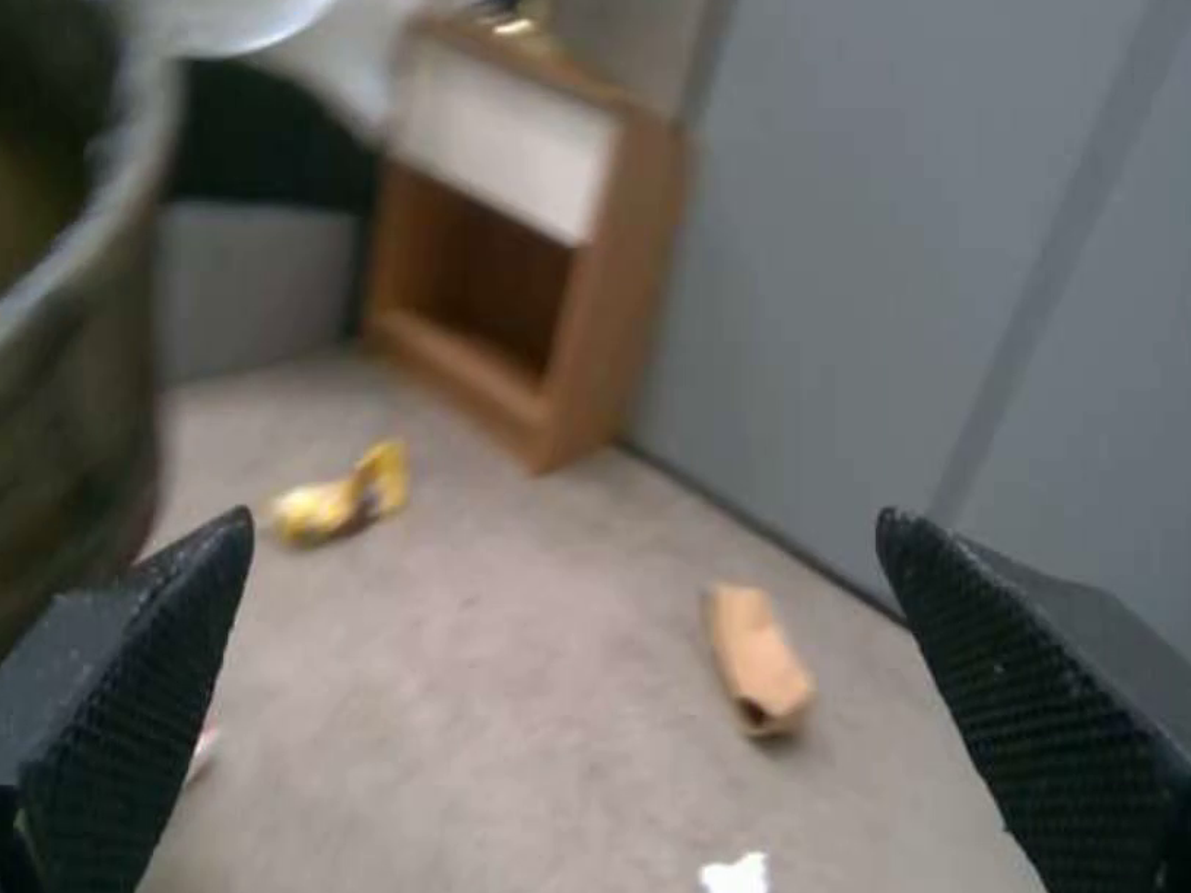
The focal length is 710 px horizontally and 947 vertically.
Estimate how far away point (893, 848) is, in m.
0.69
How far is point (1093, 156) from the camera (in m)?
0.92
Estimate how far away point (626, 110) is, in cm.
93.8
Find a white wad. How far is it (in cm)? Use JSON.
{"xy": [734, 889], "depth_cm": 57.0}
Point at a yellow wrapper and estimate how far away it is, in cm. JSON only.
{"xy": [340, 493], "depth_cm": 81.3}
